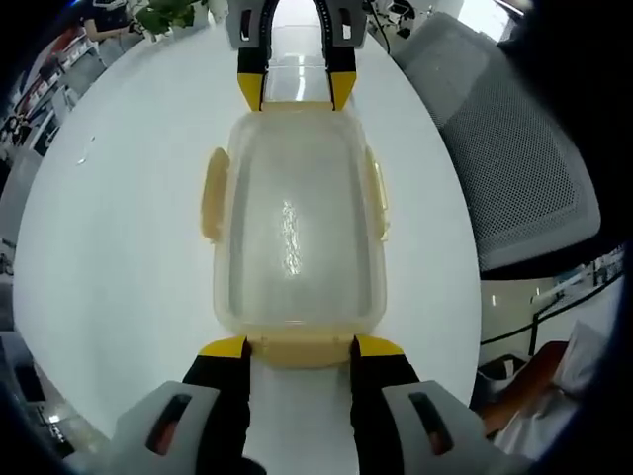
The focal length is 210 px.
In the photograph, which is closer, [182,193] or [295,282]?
[295,282]

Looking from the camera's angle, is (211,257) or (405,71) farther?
(405,71)

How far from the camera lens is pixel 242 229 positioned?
148 mm

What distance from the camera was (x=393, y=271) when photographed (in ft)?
0.52

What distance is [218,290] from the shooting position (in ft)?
0.47

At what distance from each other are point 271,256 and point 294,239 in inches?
0.79

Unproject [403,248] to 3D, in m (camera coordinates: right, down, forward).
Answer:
(0.078, 0.008, 0.165)

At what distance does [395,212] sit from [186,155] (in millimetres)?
219

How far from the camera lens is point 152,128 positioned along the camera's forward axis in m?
0.20

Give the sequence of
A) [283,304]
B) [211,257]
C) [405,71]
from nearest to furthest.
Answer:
[283,304], [211,257], [405,71]

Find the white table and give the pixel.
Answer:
(119, 228)

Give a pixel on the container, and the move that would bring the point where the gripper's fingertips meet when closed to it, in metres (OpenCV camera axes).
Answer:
[297, 233], offset (-0.007, -0.055, 0.026)

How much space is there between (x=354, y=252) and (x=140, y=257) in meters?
0.20

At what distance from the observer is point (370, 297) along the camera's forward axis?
5.53 inches

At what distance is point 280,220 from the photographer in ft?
0.50

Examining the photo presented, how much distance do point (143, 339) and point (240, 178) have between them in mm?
175

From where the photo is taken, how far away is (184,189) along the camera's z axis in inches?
6.83

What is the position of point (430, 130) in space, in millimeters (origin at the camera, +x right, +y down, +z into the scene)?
(155, -141, 211)

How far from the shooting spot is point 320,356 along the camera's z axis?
11.2 centimetres
